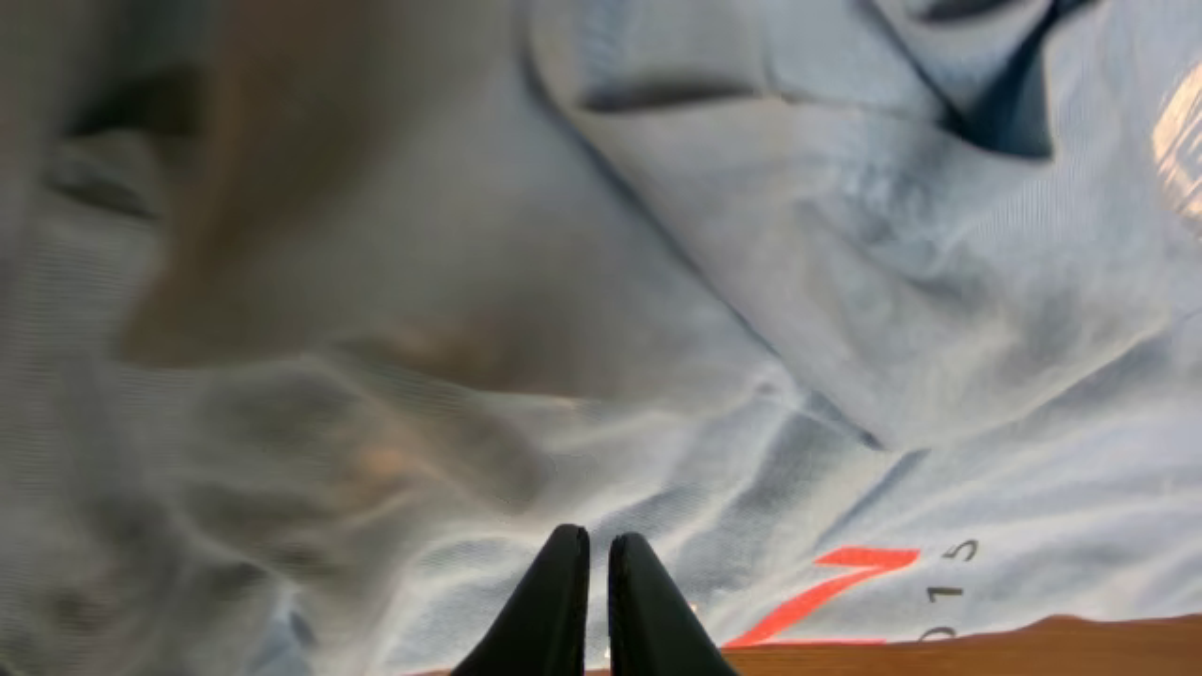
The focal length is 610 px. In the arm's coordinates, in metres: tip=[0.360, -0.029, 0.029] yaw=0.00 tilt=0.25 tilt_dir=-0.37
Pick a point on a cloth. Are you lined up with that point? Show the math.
Cloth: pixel (707, 273)
Spot straight below the gripper: (557, 410)
Offset right in the image ≈ 0.031 m
Offset up in the image ≈ 0.028 m
Image right, in the arm's axes = (cos(yaw), sin(yaw)) = (cos(0.00), sin(0.00)) = (1.000, 0.000)
Image up, in the arm's axes = (-sin(yaw), cos(yaw)) = (0.000, 1.000)
Move = offset right × image right + offset up × image up = 0.031 × (1.000, 0.000) + 0.028 × (0.000, 1.000) = (0.031, 0.028) m
Target = tip + move = (0.360, -0.029) + (0.031, 0.028) = (0.391, -0.001) m
Distance to move = √(0.031² + 0.028²) = 0.042 m
Lined up (within 0.02 m)? 0.042 ≥ 0.02, so no
